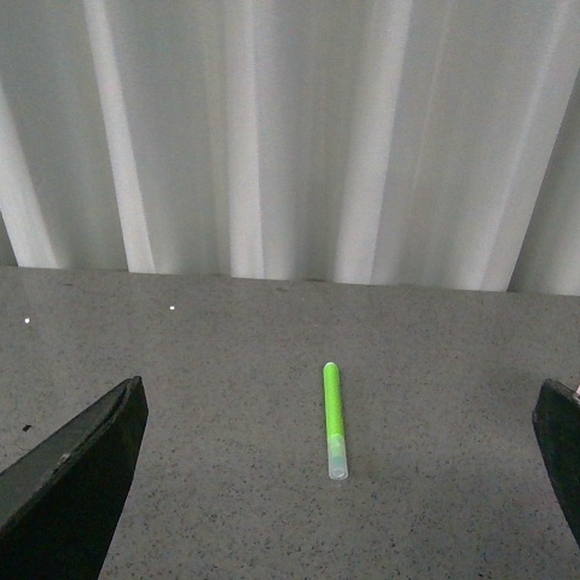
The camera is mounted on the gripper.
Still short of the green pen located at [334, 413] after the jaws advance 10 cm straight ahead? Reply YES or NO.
YES

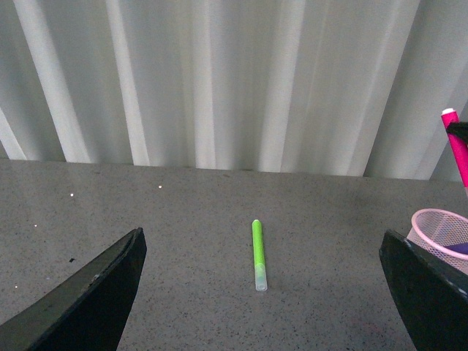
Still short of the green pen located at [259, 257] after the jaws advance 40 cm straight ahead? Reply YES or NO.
NO

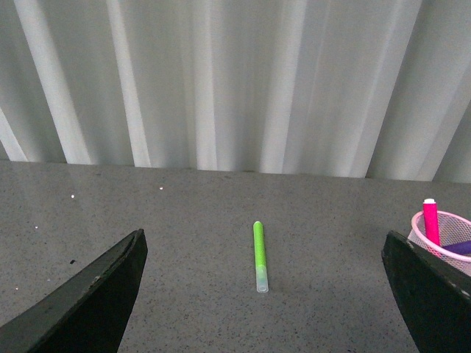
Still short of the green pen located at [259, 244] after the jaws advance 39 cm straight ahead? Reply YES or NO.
NO

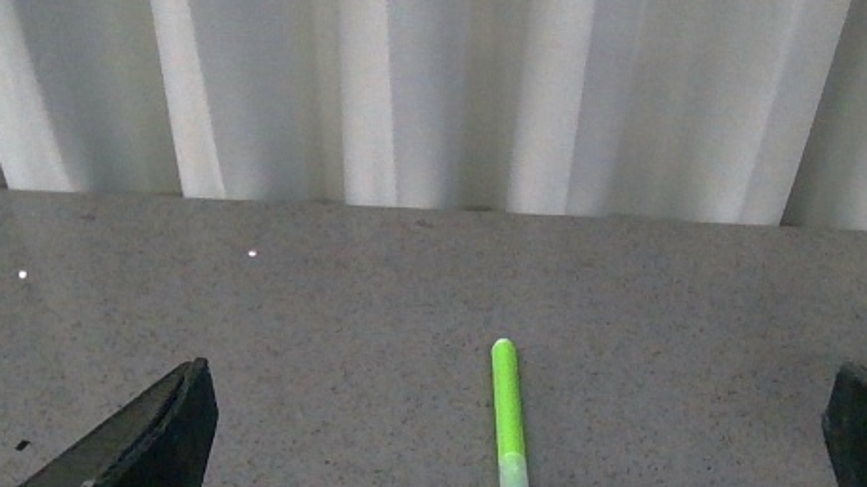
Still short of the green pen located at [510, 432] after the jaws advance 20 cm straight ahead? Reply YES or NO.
YES

